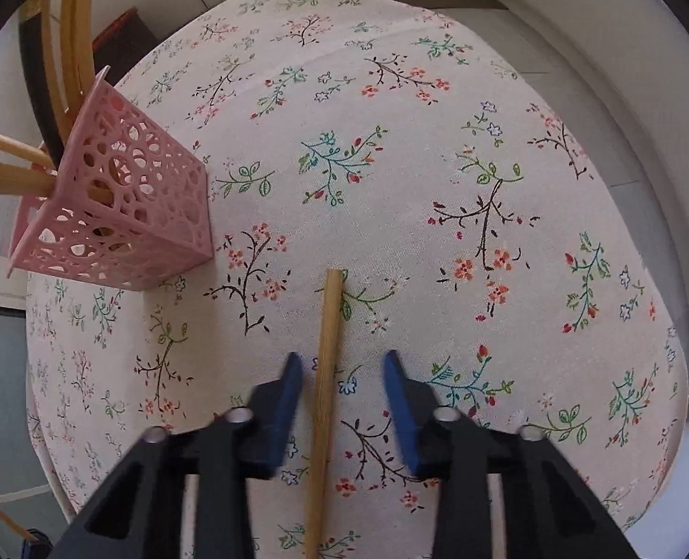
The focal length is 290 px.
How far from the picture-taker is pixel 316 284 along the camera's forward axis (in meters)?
0.13

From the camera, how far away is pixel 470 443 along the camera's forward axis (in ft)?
0.21

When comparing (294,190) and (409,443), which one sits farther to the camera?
(294,190)

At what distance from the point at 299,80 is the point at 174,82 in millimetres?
143

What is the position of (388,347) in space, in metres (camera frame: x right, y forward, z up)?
(0.020, 0.123, -0.030)

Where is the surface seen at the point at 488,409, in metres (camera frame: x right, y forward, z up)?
(0.066, 0.110, -0.059)

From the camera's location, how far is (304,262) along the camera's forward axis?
0.449ft

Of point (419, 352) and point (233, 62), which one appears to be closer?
point (419, 352)

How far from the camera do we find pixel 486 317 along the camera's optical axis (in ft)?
0.38

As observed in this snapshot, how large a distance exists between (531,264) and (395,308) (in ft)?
0.23

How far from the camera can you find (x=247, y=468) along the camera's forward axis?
0.199 feet

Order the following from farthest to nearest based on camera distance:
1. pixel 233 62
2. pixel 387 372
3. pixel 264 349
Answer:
pixel 233 62
pixel 264 349
pixel 387 372

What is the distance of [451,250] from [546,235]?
2.09 inches

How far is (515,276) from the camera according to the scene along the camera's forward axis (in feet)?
0.38

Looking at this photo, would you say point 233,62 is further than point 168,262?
Yes

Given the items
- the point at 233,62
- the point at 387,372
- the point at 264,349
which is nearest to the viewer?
the point at 387,372

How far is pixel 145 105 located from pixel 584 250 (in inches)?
14.39

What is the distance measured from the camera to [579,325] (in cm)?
10.6

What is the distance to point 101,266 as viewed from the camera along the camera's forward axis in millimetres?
105

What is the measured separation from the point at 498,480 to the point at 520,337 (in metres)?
0.07

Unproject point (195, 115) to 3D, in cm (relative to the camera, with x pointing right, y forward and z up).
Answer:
(-11.5, 17.5, 12.9)

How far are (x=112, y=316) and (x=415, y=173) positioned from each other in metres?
0.22

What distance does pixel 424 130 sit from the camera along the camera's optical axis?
13.7cm
